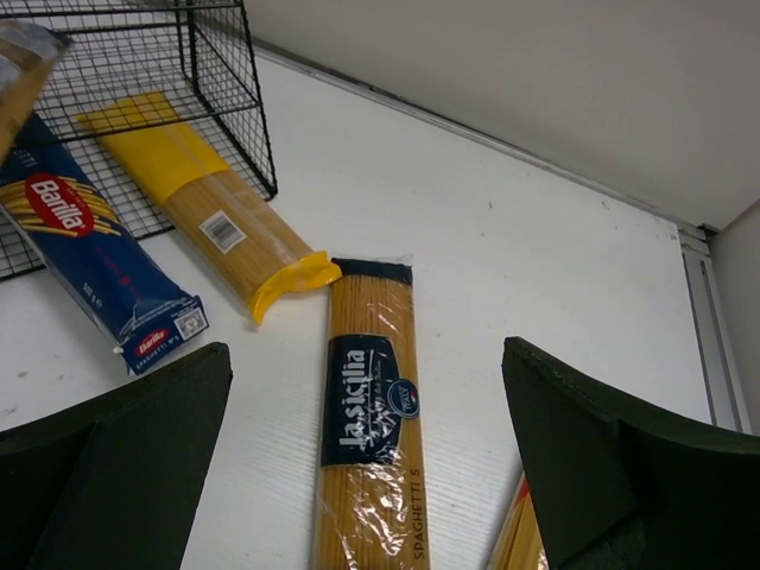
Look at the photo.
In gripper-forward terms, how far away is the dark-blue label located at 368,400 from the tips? 0.078 m
